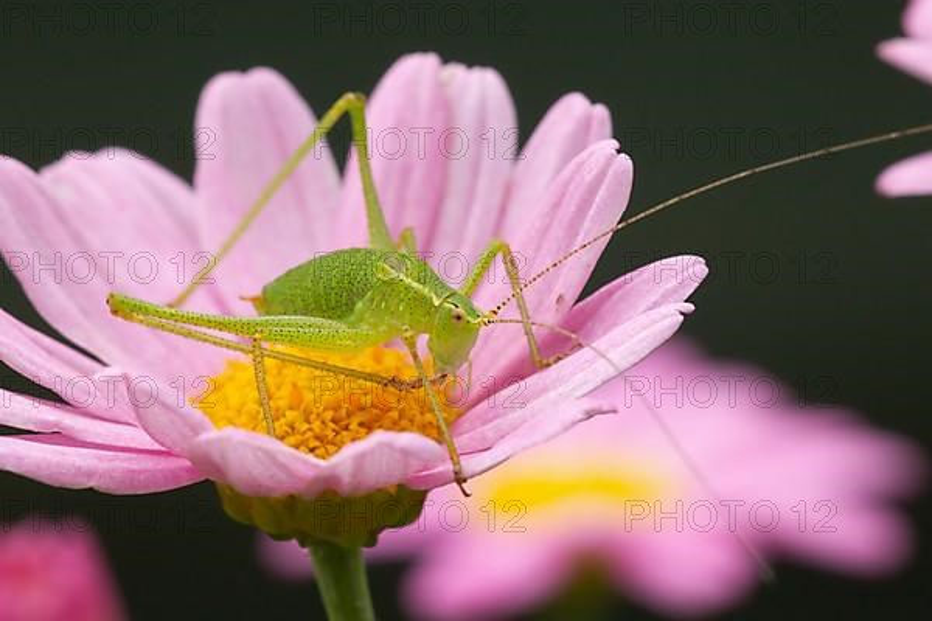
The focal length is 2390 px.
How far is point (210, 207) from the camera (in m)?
0.168
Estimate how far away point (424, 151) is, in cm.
16.3
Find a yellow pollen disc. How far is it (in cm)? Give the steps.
Pixel: (325, 401)
Edges: (198, 401), (459, 410)
Size in the image = √((459 - 198)² + (410 - 401)²) = 261 px
Real size ≈ 1.6 cm
Depth = focal length × real size / size in the image = 2390 × 1.6 / 261 = 14.7 cm
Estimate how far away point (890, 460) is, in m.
0.212
